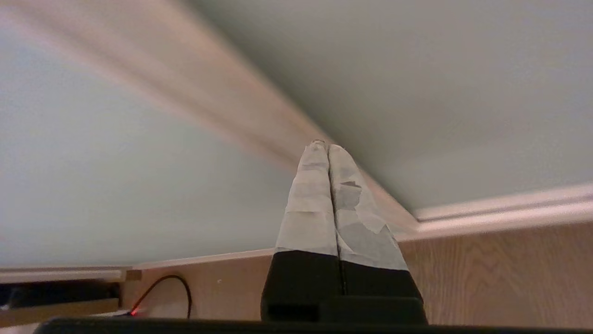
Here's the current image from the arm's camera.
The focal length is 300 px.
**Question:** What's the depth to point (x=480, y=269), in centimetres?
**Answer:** 62.3 centimetres

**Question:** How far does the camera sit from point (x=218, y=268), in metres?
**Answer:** 0.901 metres

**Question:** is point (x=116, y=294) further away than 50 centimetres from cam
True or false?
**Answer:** true

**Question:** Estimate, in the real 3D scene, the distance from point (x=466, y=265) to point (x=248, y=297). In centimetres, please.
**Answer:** 56.2 centimetres

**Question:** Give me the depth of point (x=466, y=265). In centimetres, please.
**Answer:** 63.5 centimetres

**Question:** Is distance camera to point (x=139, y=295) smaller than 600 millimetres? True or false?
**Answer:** false

